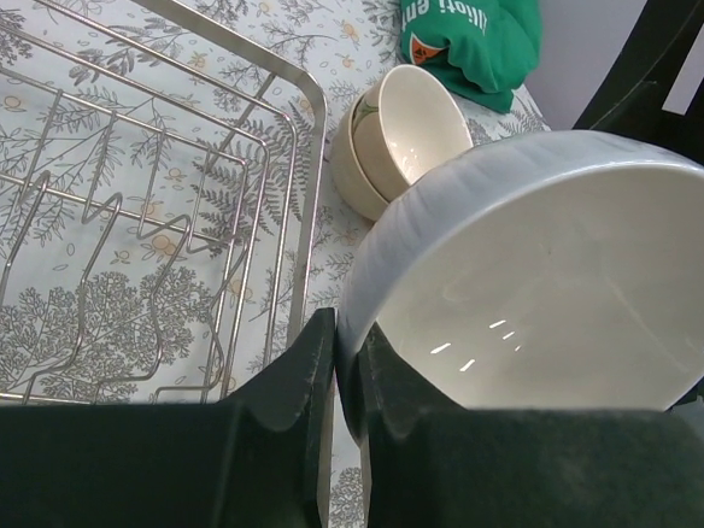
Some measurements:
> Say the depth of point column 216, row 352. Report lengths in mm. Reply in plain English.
Relative to the camera, point column 216, row 352 sits at a depth of 313 mm.
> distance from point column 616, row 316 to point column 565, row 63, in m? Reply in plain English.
The Euclidean distance from point column 616, row 316 to point column 565, row 63 measures 0.595 m.
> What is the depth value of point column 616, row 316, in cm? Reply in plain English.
From the viewpoint of this photo, point column 616, row 316 is 16.0 cm away.
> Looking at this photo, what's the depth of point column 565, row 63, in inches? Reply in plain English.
The range from the camera to point column 565, row 63 is 25.2 in.
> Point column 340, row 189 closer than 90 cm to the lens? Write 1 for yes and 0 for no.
1
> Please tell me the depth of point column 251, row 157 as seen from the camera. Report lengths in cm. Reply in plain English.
From the viewpoint of this photo, point column 251, row 157 is 36.7 cm away.
